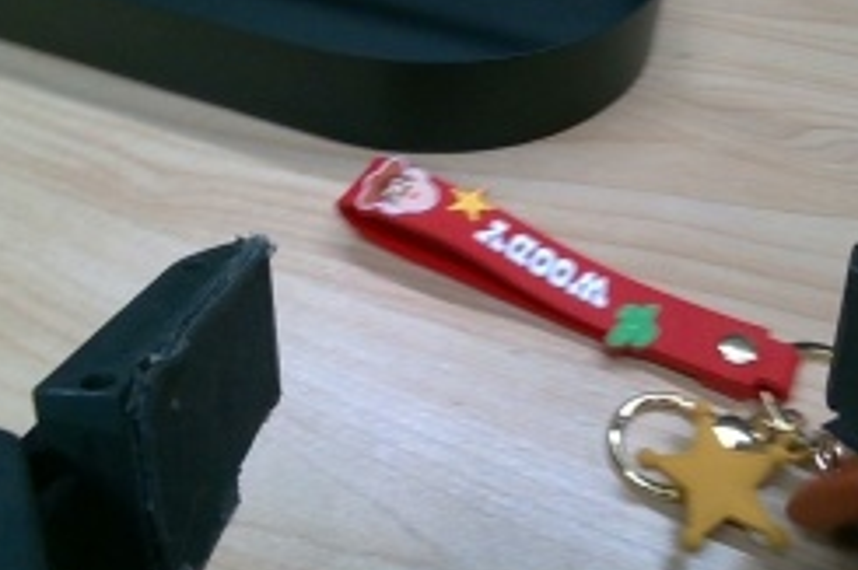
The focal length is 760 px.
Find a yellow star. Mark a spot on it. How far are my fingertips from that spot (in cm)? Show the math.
Where the fingertips would meet: at (549, 302), depth: about 11.2 cm
Yellow star: at (719, 477), depth: about 14.3 cm
Ahead = object depth - fingertip depth = 14.3 - 11.2 = 3.1 cm
Right of the fingertips: about 3.4 cm
Down from the fingertips: about 3.5 cm
Total distance = sqrt(ahead^2 + right^2 + down^2) = sqrt(3.1^2 + 3.4^2 + 3.5^2) = 5.8 cm
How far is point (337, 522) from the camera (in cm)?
14.0
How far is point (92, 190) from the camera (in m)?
0.194
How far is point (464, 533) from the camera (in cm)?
13.9
